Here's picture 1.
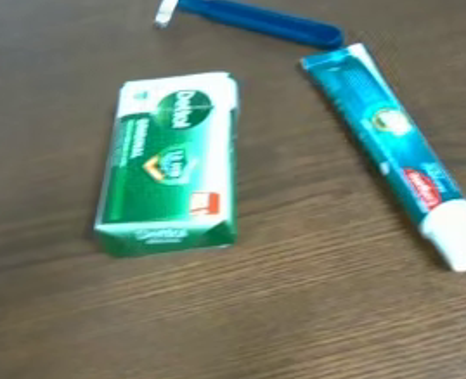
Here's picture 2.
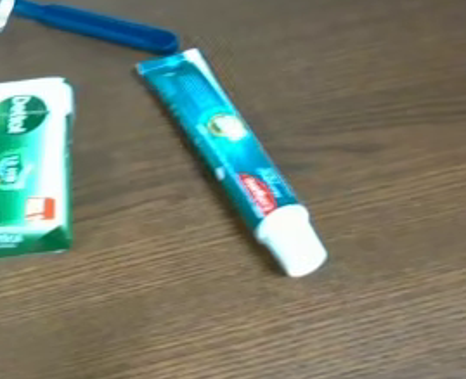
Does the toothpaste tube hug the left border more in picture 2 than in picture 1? yes
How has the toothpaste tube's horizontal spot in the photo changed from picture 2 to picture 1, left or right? right
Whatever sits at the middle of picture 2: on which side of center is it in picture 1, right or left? right
